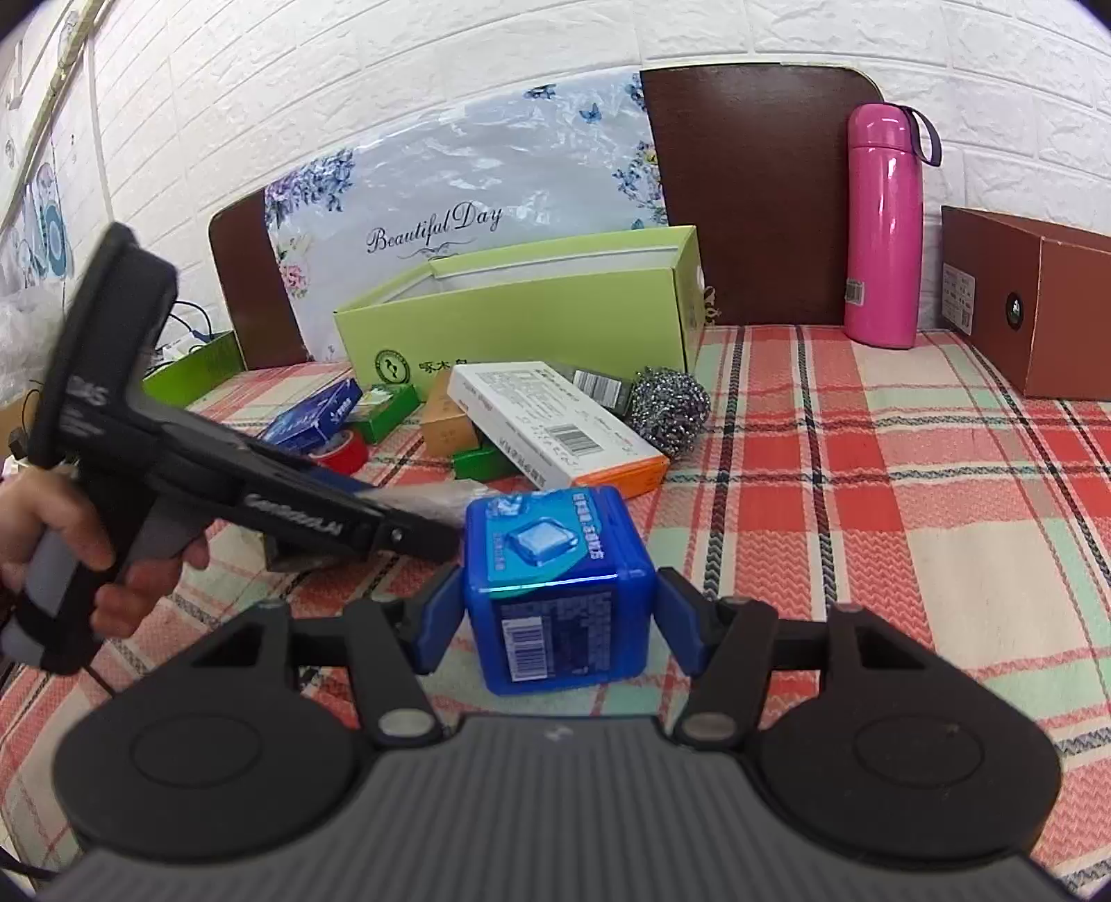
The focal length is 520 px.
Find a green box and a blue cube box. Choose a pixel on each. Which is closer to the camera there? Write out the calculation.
Green box: at (615, 302), depth ≈ 31.2 cm
Blue cube box: at (557, 568), depth ≈ 13.1 cm
Compare the depths: 13.1 < 31.2
Answer: blue cube box
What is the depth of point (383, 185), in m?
0.482
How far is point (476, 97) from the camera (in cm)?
42.9
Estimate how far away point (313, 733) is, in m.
0.050
